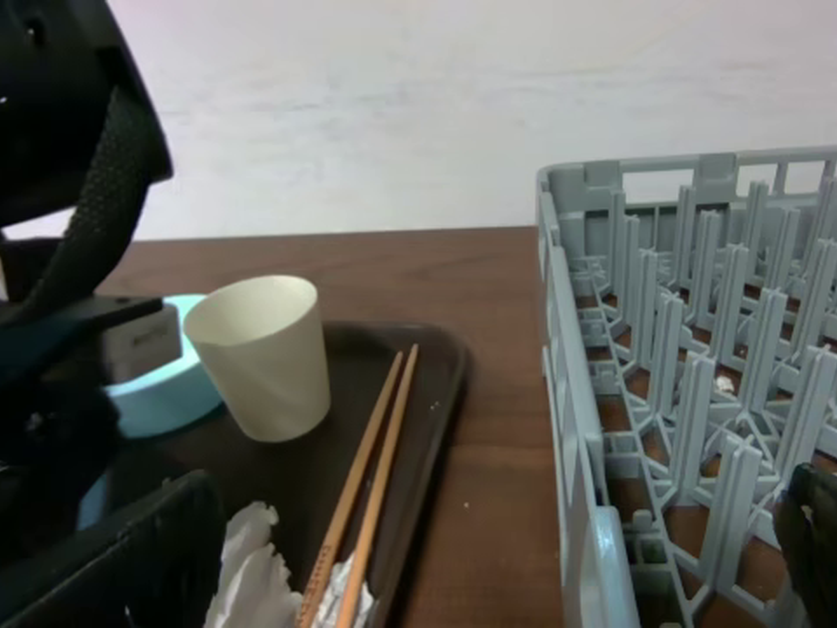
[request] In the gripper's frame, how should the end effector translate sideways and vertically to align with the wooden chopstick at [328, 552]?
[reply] left by 8.0 cm, down by 14.8 cm
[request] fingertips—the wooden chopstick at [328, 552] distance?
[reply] about 21.0 cm
